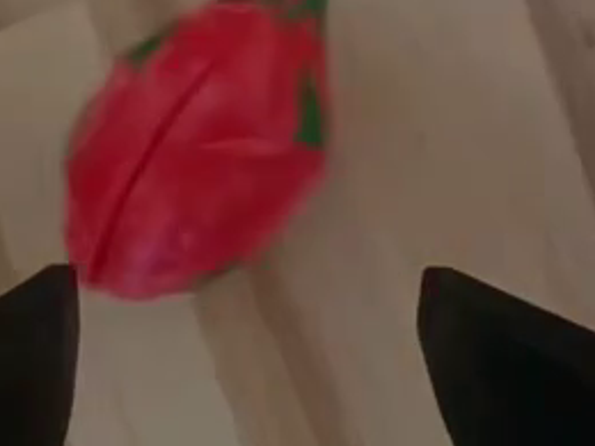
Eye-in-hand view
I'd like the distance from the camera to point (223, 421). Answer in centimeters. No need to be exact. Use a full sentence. The depth of point (223, 421) is 19 cm.
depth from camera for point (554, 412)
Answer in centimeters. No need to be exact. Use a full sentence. The distance from the camera to point (554, 412) is 8 cm.
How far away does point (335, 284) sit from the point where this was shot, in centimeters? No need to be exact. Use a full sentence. The distance between the lens and point (335, 284) is 18 cm.
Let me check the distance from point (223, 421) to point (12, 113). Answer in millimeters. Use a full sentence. The straight-line distance between point (223, 421) and point (12, 113) is 94 mm.
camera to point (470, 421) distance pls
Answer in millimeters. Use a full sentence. The camera sees point (470, 421) at a depth of 98 mm.
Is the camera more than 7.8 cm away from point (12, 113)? Yep
